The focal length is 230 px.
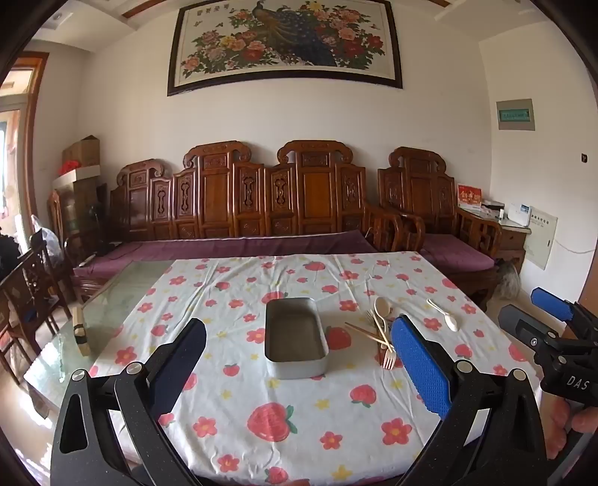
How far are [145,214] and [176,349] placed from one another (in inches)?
73.77

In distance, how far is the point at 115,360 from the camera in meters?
0.377

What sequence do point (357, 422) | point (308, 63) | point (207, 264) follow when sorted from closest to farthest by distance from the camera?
point (357, 422), point (207, 264), point (308, 63)

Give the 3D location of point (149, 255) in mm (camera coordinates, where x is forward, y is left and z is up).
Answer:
(1251, 953, -3)

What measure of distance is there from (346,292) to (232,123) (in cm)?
141.1

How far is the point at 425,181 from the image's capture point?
1.499 metres

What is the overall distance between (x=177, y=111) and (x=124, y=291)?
55.75 inches

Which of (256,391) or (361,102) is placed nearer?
(256,391)

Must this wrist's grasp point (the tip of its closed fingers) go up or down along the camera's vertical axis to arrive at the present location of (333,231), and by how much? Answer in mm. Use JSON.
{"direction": "up", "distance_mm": 194}

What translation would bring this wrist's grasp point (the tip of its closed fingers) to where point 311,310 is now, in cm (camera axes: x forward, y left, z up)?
(44.1, -3.4, -10.8)

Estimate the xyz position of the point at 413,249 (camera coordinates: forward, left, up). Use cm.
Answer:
(108.4, -59.0, 2.8)

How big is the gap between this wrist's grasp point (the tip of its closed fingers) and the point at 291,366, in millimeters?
300

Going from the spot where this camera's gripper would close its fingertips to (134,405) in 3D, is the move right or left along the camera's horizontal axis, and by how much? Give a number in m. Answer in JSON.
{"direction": "left", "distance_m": 0.049}

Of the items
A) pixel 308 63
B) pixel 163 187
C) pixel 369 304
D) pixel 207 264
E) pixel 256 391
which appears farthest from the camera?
pixel 163 187

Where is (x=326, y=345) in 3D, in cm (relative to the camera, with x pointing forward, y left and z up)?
(41.5, -5.3, -17.5)

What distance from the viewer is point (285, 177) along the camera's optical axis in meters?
1.500

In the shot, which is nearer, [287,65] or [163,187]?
[287,65]

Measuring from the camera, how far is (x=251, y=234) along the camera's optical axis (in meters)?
1.553

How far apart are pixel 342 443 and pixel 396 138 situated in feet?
5.876

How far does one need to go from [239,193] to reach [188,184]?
404 millimetres

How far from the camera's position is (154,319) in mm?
544

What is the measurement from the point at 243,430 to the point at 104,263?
4.845 feet

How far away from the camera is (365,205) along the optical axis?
1.490 metres

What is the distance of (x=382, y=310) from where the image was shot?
0.573 metres

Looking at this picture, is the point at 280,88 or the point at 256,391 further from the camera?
the point at 280,88

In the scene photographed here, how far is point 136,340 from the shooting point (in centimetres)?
45.6

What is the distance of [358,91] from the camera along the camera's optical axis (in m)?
1.325
